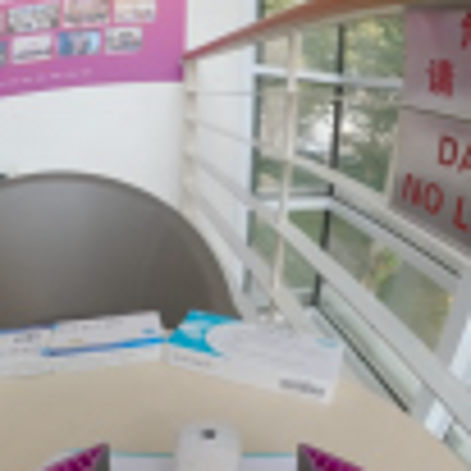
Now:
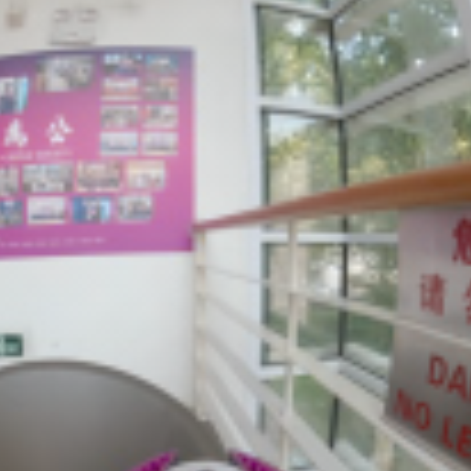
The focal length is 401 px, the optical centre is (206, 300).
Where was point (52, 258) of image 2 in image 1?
[37, 93]
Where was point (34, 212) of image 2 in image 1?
[19, 51]
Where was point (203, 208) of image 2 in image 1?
[194, 38]
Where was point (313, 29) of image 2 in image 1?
out of view
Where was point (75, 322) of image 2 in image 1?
[60, 155]
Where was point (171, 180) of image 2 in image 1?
[162, 13]
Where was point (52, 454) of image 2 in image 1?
[40, 270]
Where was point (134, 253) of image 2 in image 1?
[122, 83]
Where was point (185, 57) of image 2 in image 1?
out of view
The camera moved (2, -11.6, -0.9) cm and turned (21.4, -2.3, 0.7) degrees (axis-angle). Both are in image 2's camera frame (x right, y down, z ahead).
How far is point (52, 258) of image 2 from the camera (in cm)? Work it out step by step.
Same point in image 1: (37, 93)
Lens distortion: too large to triangulate
Depth ≈ 200.7 cm
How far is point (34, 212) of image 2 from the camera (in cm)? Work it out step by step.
Same point in image 1: (19, 51)
Lens distortion: too large to triangulate
Depth ≈ 194.9 cm
